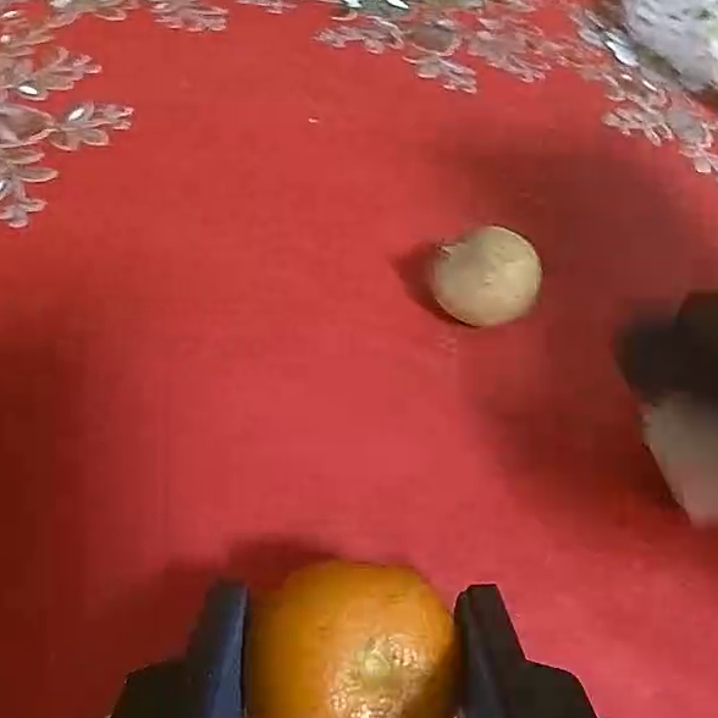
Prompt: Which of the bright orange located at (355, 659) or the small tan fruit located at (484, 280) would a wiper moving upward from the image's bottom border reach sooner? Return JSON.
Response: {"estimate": "the bright orange"}

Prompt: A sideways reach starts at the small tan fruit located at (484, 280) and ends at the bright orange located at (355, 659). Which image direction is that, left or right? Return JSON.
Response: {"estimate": "left"}

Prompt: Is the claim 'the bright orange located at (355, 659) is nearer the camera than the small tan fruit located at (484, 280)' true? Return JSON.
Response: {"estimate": "yes"}

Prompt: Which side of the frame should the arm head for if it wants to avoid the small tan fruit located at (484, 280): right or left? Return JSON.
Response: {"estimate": "left"}

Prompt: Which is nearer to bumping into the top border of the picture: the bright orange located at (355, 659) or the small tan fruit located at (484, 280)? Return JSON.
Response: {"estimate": "the small tan fruit"}

